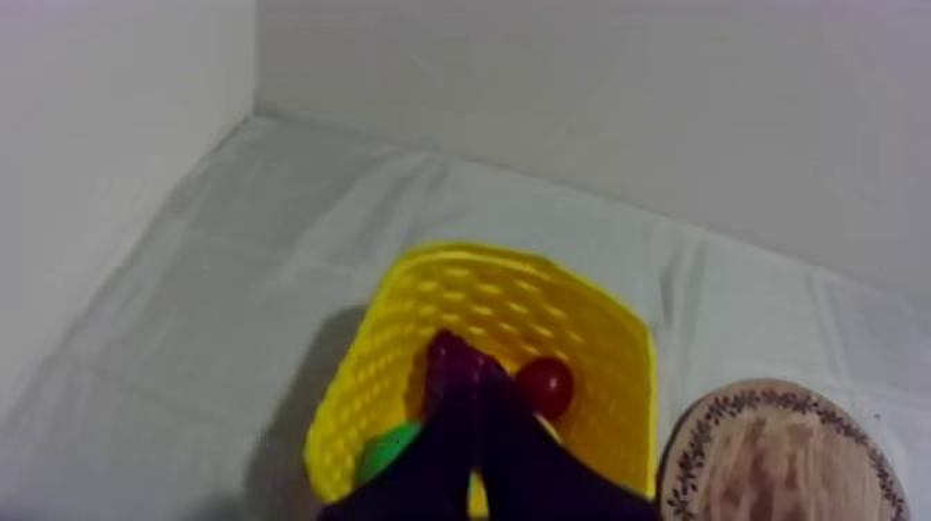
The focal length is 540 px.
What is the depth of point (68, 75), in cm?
31.9
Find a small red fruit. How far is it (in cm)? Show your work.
Location: (547, 384)
Endpoints: (534, 359), (563, 411)
Span in the image = √((563 − 534)² + (411 − 359)²) = 60 px
True span ≈ 4.7 cm
Depth = focal length × true span / span in the image = 540 × 4.7 / 60 = 42.3 cm
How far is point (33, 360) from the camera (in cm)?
34.7
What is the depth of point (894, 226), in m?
0.558
